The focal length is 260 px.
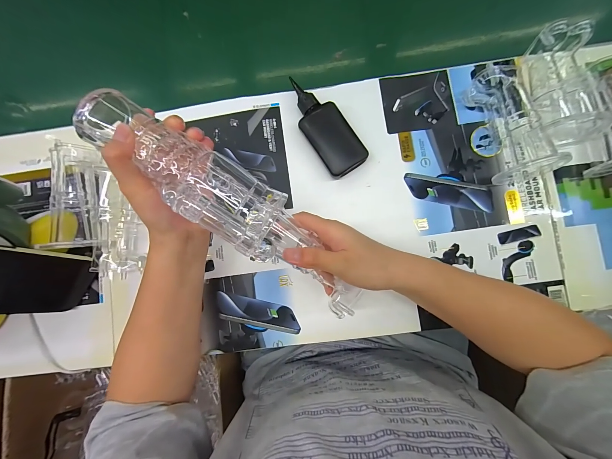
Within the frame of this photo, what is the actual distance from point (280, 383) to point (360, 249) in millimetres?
243

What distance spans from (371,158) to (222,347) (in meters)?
0.315

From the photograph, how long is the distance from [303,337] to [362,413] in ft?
0.359

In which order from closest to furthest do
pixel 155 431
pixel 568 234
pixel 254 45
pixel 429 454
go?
pixel 429 454, pixel 155 431, pixel 568 234, pixel 254 45

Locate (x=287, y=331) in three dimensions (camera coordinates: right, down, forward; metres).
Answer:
(-0.023, 0.131, 0.330)

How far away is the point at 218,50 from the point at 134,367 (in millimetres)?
636

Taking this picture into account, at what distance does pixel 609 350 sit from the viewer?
24.3cm

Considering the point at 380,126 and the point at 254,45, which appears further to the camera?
the point at 254,45

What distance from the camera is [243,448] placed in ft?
0.847

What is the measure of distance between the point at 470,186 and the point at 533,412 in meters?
0.247

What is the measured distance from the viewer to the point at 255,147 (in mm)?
348

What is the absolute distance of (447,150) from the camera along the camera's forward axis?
0.341 metres

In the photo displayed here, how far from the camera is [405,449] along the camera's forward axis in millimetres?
208

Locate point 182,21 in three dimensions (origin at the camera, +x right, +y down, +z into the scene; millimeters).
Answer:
(-249, -418, 517)

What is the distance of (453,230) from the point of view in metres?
0.333

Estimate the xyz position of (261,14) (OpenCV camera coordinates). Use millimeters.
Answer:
(-99, -477, 570)

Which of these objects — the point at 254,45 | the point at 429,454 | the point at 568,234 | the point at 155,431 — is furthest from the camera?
the point at 254,45

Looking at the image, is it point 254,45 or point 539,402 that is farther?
point 254,45

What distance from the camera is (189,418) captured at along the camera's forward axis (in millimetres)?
270

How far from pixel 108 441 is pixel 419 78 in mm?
529

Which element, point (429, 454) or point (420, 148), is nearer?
point (429, 454)

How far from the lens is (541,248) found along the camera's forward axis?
1.065 feet

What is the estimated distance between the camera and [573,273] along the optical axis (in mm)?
317
